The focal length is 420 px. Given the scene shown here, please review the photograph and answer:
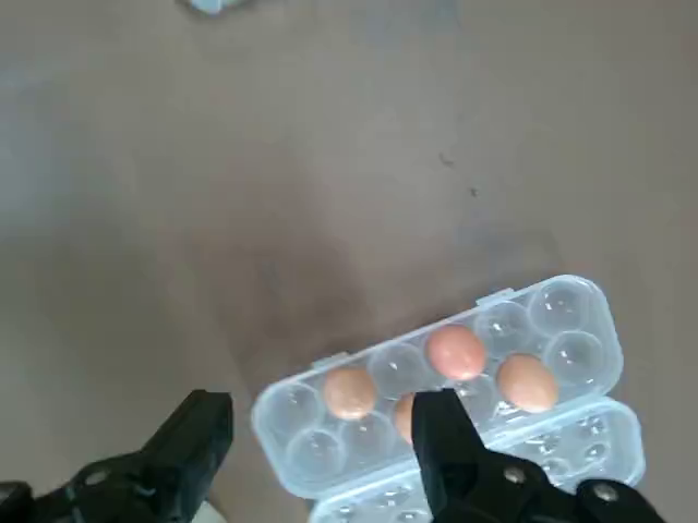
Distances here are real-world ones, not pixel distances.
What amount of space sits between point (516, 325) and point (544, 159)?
14.1cm

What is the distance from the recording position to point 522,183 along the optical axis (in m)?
0.35

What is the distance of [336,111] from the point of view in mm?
344

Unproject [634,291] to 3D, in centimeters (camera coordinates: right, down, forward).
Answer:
(25.0, 2.3, 37.0)

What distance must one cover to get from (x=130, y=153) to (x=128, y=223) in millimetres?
59

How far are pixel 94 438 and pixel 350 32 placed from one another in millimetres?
426

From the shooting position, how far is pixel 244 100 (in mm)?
341

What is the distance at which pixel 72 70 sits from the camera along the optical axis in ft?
1.10

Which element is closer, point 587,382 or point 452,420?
point 452,420

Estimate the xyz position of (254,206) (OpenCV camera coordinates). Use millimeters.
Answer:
(-82, -50, 356)

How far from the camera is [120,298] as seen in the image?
0.37 metres

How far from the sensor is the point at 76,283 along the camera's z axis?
1.202 ft

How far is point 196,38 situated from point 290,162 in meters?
0.12

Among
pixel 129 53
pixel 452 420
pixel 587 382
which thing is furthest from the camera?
pixel 587 382

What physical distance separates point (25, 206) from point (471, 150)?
379 mm

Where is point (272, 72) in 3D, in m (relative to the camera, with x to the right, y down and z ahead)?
(-0.065, -0.156, 0.338)

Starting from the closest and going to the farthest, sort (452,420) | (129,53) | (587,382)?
(452,420) → (129,53) → (587,382)

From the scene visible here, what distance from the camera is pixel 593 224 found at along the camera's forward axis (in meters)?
0.36

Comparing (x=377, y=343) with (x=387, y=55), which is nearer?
(x=387, y=55)

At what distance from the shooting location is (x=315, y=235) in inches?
14.21

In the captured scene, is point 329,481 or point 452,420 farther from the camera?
point 329,481

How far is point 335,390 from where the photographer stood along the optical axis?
1.090 feet

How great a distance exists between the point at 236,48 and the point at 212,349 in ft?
0.83
